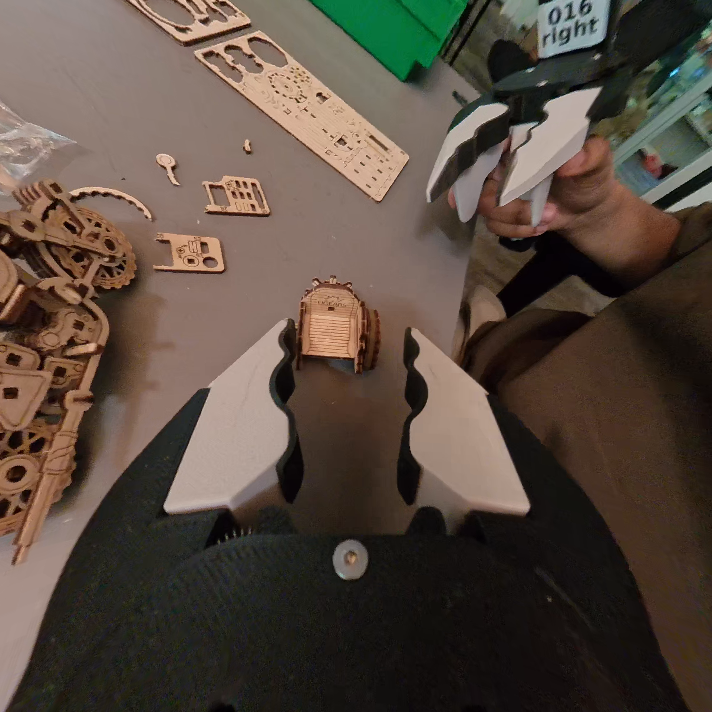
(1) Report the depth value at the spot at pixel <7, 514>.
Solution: 3.4 in from the camera.
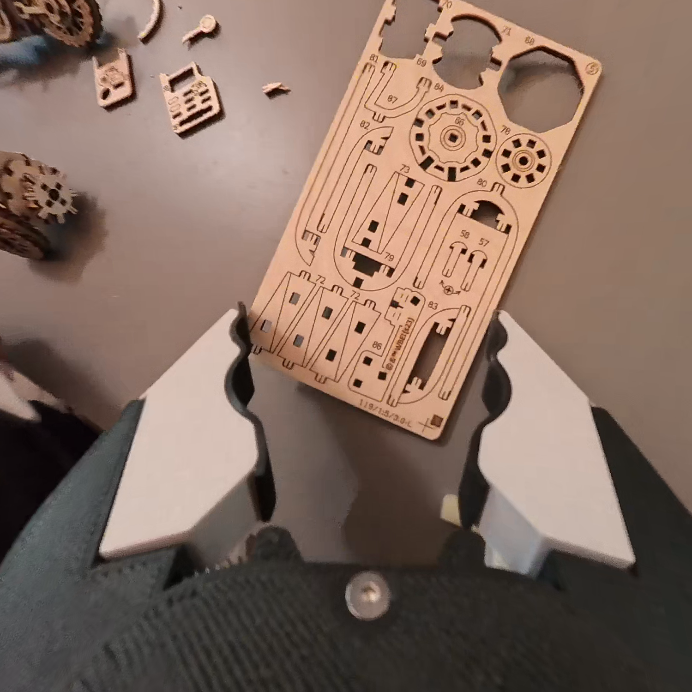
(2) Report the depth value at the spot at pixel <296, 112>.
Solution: 7.2 in from the camera.
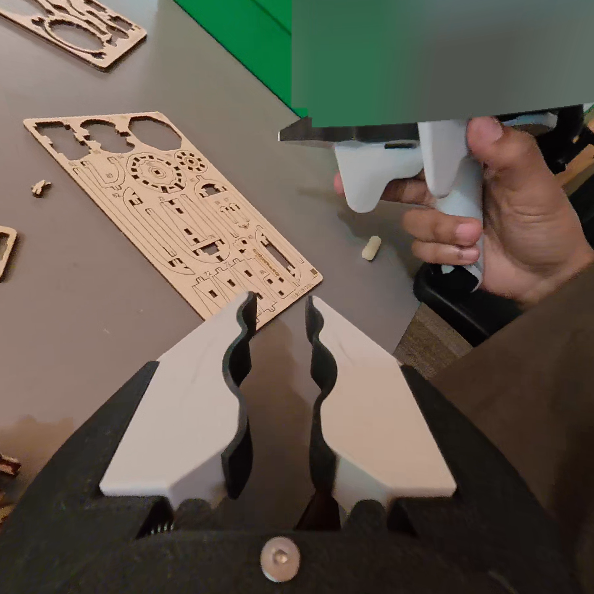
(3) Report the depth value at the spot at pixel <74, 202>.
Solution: 6.9 in from the camera.
